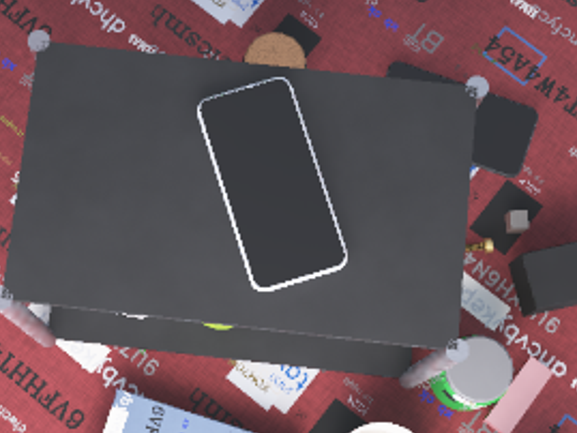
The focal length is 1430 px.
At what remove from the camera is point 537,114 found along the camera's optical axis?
1425 mm

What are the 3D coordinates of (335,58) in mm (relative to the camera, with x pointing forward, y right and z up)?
(1435, 47, 158)

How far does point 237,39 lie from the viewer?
143.5 centimetres

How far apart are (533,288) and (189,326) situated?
0.32m

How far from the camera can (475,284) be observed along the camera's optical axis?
1399 mm

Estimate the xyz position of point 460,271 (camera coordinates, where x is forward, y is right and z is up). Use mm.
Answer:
(1099, 130, -41)

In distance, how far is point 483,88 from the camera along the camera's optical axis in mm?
1127

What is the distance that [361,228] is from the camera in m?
1.10

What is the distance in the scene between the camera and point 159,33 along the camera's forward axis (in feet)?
4.70

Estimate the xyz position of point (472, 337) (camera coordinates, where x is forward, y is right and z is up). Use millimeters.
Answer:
(1290, 164, -108)

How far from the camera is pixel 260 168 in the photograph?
1.10 m

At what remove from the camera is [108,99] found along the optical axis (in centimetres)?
111.3

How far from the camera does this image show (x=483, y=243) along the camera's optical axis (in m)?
1.40
